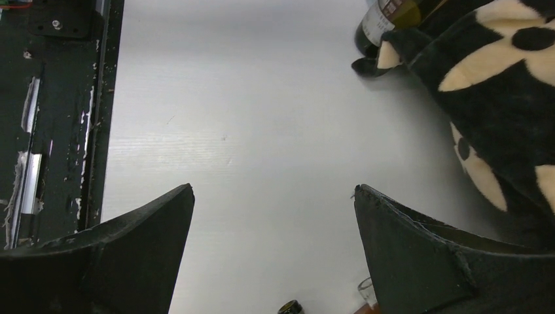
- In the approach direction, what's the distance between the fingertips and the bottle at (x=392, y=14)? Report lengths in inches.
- It's 11.9 inches.
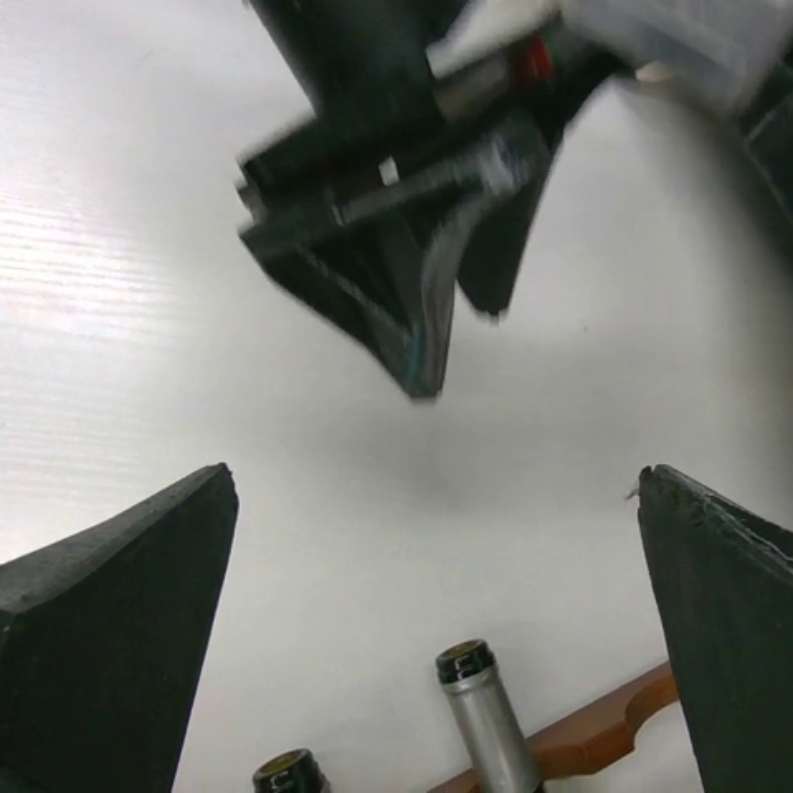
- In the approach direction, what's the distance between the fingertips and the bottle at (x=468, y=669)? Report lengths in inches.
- It's 1.1 inches.
